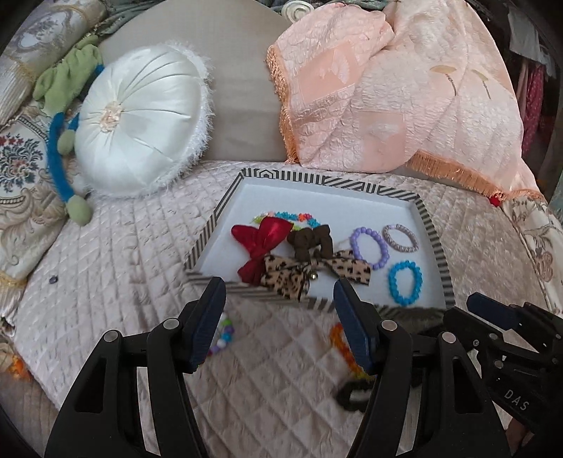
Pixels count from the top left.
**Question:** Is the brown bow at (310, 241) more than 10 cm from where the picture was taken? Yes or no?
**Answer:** yes

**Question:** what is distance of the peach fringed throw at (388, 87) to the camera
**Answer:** Maybe 35.2 cm.

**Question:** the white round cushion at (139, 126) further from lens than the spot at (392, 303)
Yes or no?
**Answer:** yes

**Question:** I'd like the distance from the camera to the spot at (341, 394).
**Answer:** About 15.9 cm from the camera.

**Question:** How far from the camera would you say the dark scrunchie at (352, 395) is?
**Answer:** That's 15.9 cm.

